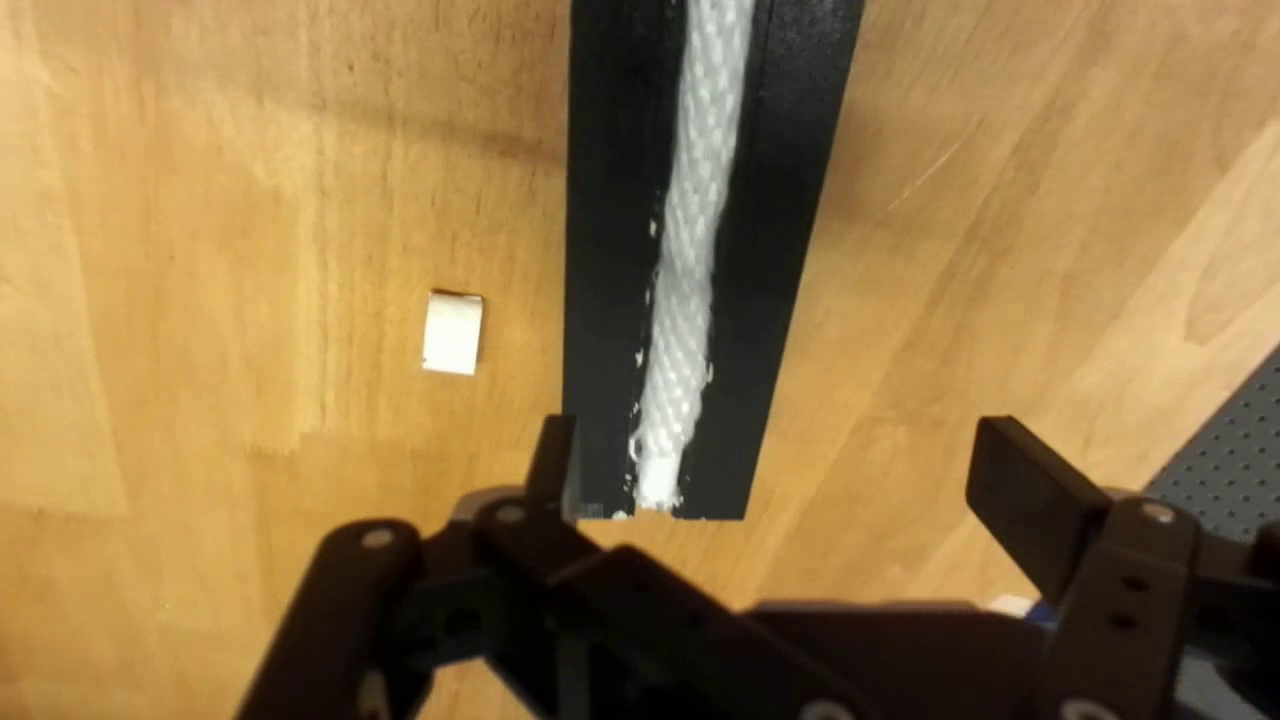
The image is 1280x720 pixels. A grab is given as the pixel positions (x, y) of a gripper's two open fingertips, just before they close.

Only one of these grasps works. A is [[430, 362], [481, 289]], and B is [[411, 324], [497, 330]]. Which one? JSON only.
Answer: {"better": "B", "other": "slips"}

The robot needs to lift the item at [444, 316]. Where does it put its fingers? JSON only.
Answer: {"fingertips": [[400, 321], [509, 333]]}

